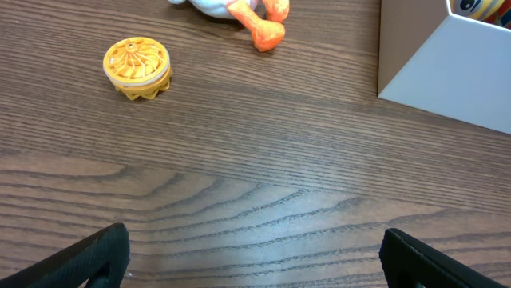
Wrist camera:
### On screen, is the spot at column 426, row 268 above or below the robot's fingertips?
below

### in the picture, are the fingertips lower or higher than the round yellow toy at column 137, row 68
lower

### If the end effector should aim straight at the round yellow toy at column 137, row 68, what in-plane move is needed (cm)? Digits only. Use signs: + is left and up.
[9.3, 3.7]

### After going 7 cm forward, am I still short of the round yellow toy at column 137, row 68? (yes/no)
yes

